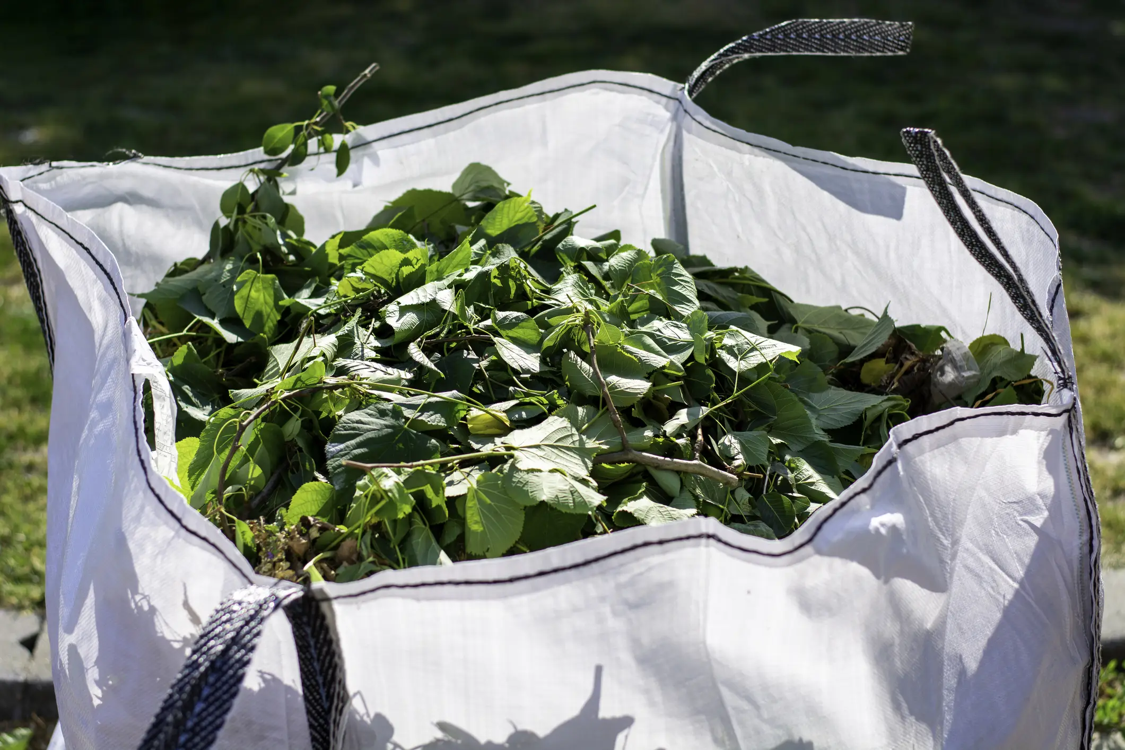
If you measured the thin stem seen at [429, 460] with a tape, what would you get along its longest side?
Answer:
0.14 meters.
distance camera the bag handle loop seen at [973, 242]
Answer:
1.28 meters.
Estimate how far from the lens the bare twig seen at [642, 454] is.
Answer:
1.32 meters.
